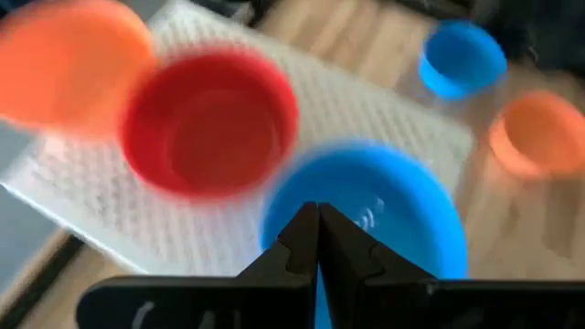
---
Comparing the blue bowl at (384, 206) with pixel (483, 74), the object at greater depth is pixel (483, 74).
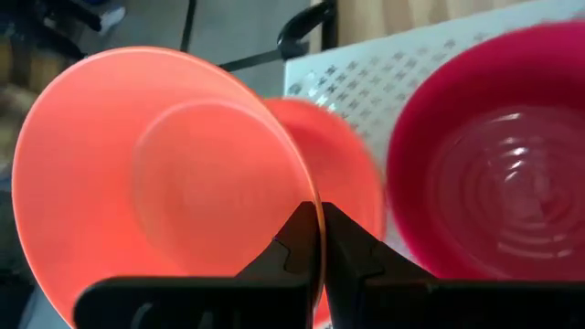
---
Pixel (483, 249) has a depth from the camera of 145 mm.
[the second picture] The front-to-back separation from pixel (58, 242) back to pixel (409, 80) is 71 mm.
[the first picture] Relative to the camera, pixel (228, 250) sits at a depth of 215 mm.
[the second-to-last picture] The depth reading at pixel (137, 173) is 191 mm.
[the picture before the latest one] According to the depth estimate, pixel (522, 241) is 388 mm from the camera.
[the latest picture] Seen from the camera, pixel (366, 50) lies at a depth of 228 mm.
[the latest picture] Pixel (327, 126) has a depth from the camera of 166 mm.
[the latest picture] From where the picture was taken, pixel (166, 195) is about 146 mm away.
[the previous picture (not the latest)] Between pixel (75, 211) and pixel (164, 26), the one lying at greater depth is pixel (164, 26).
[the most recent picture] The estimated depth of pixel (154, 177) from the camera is 146 mm.
